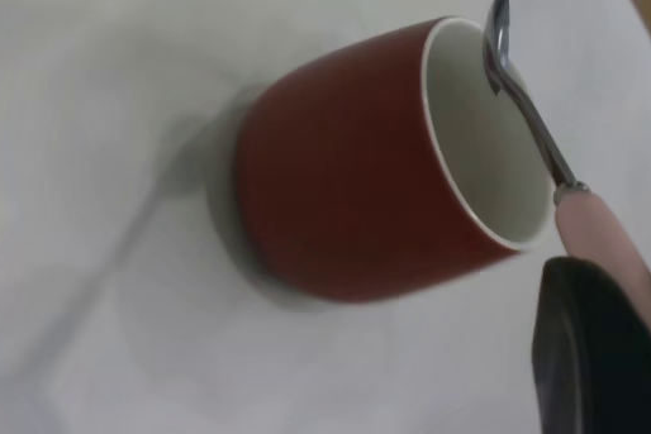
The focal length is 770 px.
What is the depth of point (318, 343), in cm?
29.0
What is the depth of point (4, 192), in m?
0.216
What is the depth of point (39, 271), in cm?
21.7
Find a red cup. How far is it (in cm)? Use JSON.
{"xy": [389, 177], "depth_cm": 23.3}
